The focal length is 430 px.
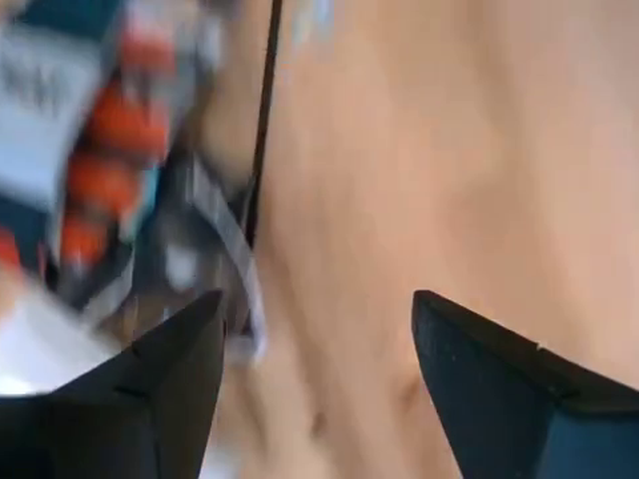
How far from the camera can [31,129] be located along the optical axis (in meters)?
0.199

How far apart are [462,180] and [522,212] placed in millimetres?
32

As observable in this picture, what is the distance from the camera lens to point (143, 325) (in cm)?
19.8

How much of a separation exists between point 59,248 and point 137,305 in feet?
0.163

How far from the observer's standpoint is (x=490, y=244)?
0.210 m

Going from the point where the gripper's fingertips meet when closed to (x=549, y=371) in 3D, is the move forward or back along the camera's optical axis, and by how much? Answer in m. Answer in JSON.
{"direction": "back", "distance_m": 0.041}

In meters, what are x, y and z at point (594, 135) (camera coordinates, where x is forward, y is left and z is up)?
(0.210, -0.130, 0.050)

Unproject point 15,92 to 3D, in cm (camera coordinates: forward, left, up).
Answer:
(20.2, 15.1, 7.3)

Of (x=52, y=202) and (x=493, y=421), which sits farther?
(x=52, y=202)

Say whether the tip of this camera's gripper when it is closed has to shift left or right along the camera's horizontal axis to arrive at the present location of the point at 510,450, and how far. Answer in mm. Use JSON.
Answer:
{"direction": "right", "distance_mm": 28}

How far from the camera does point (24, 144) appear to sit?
198mm

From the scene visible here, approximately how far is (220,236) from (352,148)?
0.252 ft

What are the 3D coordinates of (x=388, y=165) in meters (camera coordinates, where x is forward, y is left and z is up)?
(0.210, -0.033, 0.036)

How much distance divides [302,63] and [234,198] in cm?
7.5

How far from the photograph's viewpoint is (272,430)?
0.209 meters

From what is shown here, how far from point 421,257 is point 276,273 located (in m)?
0.070

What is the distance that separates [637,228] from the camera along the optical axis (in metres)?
0.210

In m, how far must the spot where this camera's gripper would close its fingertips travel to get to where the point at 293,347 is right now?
0.107

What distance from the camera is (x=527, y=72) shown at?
0.210m

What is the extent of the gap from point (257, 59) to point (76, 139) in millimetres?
98

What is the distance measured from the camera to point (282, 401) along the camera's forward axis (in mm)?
209

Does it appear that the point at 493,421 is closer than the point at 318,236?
Yes

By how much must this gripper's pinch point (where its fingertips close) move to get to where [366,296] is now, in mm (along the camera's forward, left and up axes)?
(100, -19, -9)

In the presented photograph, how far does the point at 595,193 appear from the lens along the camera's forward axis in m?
0.210
